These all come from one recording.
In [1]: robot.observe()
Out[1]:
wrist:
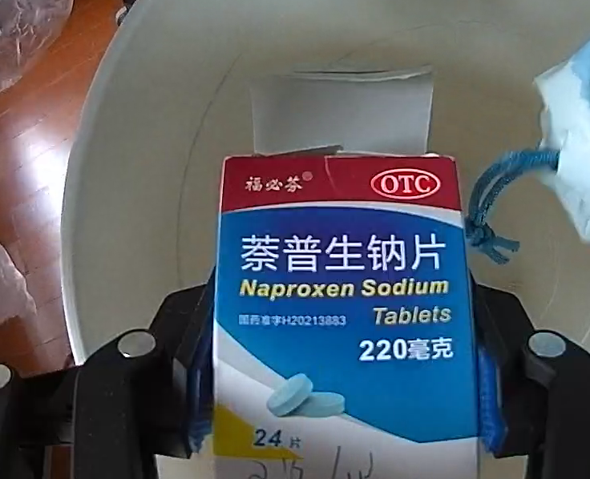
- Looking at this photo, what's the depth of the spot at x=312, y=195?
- The spot at x=312, y=195 appears at a camera distance of 8.6cm.
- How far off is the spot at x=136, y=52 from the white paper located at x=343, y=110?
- The 3D distance between the white paper located at x=343, y=110 and the spot at x=136, y=52 comes to 7.1cm.
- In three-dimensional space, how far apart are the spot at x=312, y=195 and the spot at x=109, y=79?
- Measured in 3D, the distance from the spot at x=312, y=195 to the spot at x=109, y=79 is 7.9cm.
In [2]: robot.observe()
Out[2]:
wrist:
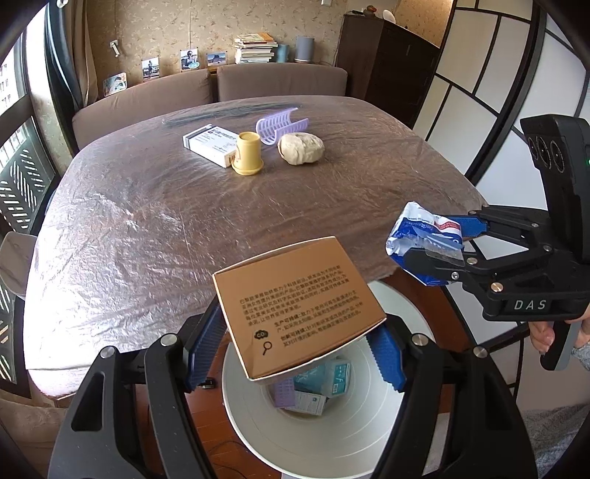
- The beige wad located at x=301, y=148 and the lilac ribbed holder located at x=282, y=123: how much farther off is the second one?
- The distance from the camera to the lilac ribbed holder located at x=282, y=123 exceeds that to the beige wad located at x=301, y=148 by 4.5cm.
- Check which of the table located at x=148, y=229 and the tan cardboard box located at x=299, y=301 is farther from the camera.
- Measured from the camera, the farther of the table located at x=148, y=229 and the tan cardboard box located at x=299, y=301 is the table.
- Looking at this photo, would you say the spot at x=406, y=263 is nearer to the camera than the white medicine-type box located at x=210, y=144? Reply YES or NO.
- YES
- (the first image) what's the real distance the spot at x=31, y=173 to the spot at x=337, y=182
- The straight-line distance between the spot at x=31, y=173 and the spot at x=337, y=182 is 103.1cm.
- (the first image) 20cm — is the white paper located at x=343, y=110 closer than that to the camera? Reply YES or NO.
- YES
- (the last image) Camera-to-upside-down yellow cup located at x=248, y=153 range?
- The range from the camera to the upside-down yellow cup located at x=248, y=153 is 22.4cm.
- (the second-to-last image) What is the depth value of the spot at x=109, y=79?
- Relative to the camera, the spot at x=109, y=79 sits at a depth of 12.8cm.
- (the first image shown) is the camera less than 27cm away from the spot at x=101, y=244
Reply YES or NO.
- YES
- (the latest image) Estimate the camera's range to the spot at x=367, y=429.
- The spot at x=367, y=429 appears at a camera distance of 25.4cm.
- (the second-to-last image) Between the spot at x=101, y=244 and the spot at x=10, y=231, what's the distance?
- A straight line from the spot at x=101, y=244 to the spot at x=10, y=231 would be 97.9cm long.
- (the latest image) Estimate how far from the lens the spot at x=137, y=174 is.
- The camera sees the spot at x=137, y=174 at a depth of 23.5cm.
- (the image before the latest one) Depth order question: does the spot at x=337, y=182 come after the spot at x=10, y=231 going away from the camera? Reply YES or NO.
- NO
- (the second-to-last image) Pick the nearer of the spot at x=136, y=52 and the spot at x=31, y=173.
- Comparing the spot at x=136, y=52 with the spot at x=31, y=173, the nearer to the camera is the spot at x=136, y=52.
